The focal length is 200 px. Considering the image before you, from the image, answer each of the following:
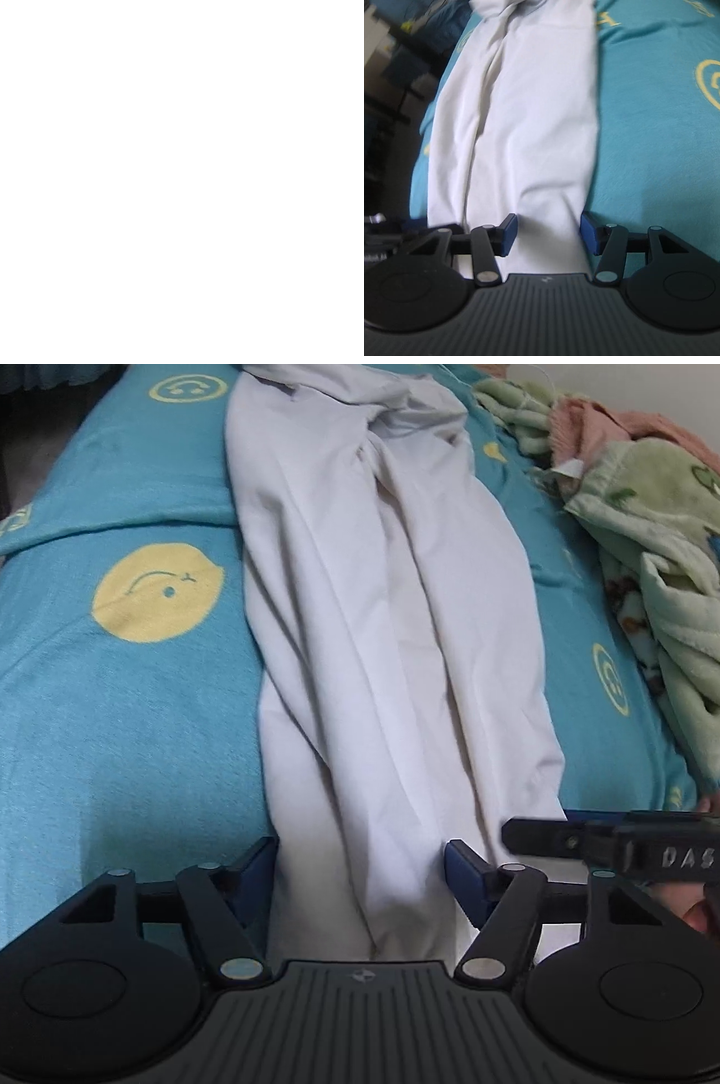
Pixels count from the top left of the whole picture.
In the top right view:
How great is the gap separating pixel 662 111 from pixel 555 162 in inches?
4.39

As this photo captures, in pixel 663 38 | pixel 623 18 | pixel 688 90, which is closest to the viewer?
pixel 688 90

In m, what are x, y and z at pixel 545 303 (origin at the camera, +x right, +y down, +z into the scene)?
(0.001, 0.033, 0.047)

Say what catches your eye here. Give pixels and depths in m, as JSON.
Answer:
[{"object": "garment", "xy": [530, 109], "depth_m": 0.198}]

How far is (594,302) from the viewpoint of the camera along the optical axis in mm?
46

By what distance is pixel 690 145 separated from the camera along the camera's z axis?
0.14 m

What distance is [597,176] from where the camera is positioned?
17.1 cm

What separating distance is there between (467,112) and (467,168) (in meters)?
0.08

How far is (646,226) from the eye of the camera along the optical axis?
5.64 inches

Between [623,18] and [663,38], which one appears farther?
[623,18]

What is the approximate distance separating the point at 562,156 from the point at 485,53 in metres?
0.23

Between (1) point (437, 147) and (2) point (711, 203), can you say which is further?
(1) point (437, 147)

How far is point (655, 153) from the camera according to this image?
15.4 cm

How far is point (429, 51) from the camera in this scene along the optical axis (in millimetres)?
672

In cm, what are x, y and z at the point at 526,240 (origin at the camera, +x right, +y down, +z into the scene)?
(-1.3, 5.3, 16.9)

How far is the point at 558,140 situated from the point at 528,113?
0.153ft

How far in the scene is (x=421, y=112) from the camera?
1.24 metres

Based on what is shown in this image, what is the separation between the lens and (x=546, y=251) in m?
0.16
